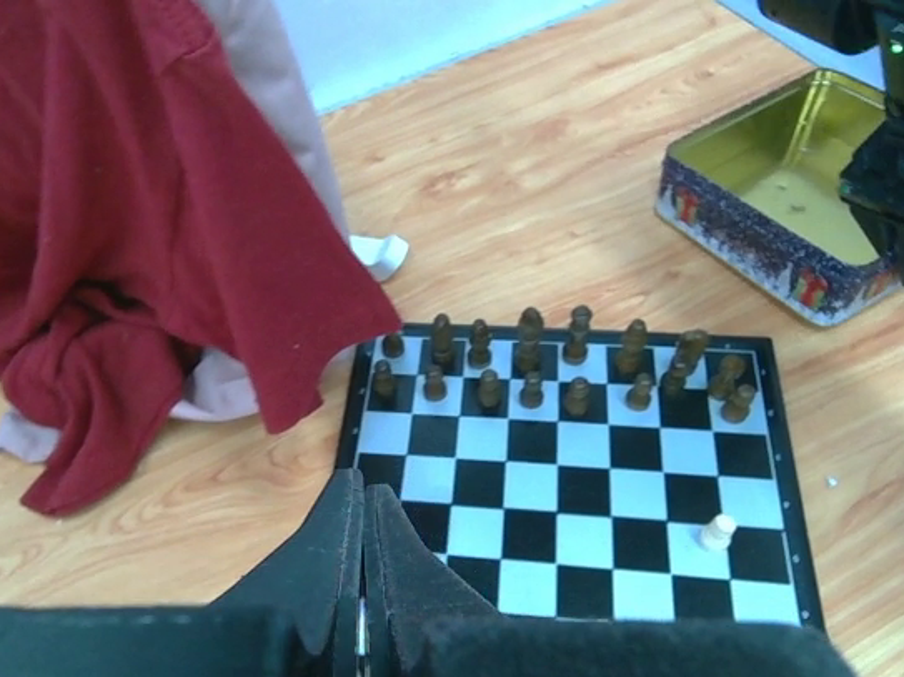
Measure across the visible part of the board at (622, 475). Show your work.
Real size ≈ 28.0 cm
Endpoints: (336, 462), (798, 483)
Apparent size = √((798 − 336)² + (483 − 462)²) = 462 px
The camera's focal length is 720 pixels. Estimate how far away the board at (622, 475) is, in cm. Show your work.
Depth = focal length × real size ÷ apparent size = 720 × 28.0 ÷ 462 = 43.6 cm
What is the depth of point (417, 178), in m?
0.628
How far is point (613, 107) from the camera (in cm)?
65.0
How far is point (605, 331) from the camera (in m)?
0.498
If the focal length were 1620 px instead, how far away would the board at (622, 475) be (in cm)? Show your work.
Depth = focal length × real size ÷ apparent size = 1620 × 28.0 ÷ 462 = 98.2 cm
